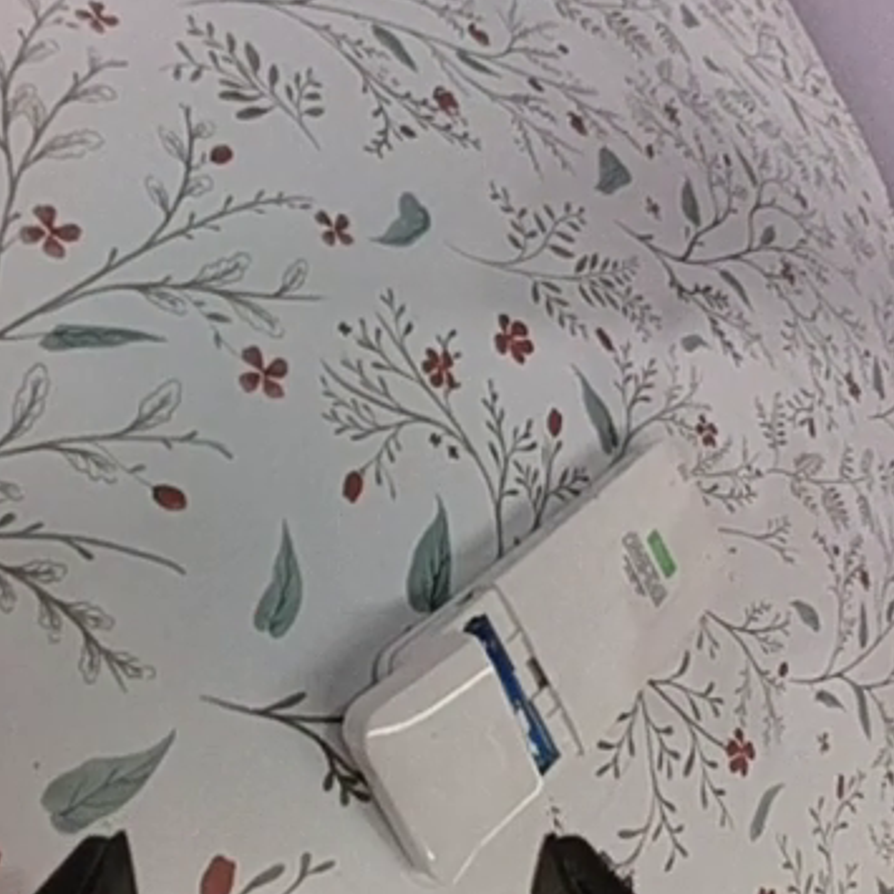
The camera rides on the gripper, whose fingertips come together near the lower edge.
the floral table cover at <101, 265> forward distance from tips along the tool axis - 5 inches.
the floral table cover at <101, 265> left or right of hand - Left.
